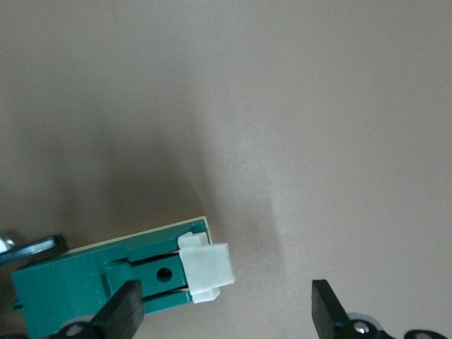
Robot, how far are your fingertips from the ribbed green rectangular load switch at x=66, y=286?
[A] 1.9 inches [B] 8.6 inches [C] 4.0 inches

[C]

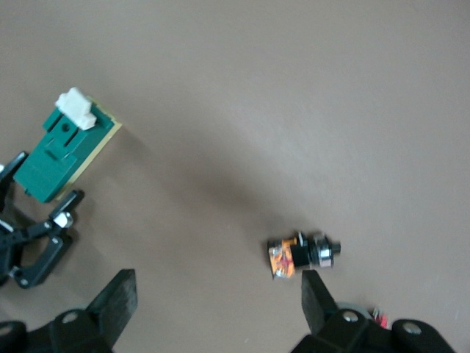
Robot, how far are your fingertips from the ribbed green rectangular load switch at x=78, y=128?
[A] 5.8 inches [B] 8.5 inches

[B]

